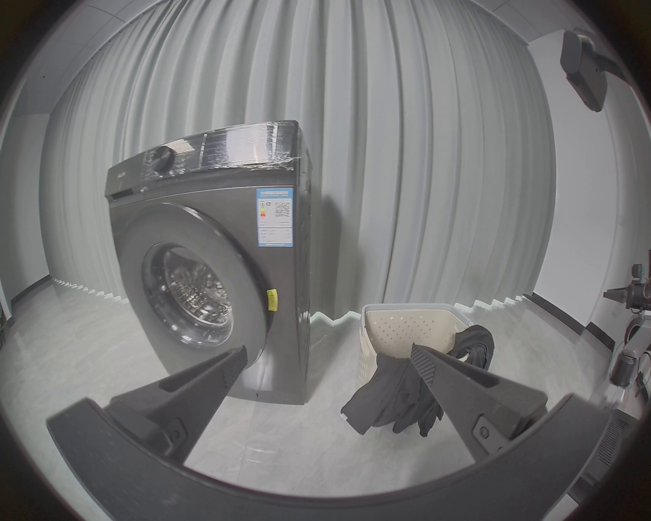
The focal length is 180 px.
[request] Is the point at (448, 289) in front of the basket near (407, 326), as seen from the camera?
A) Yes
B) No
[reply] B)
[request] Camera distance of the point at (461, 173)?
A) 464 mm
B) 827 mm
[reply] B)
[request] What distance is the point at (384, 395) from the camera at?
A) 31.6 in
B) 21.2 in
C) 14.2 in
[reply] C)
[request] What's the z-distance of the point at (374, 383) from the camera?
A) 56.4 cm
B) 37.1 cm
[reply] B)
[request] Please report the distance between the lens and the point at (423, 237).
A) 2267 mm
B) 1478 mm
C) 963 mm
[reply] C)
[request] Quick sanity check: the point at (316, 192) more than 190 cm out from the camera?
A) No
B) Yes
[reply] A)
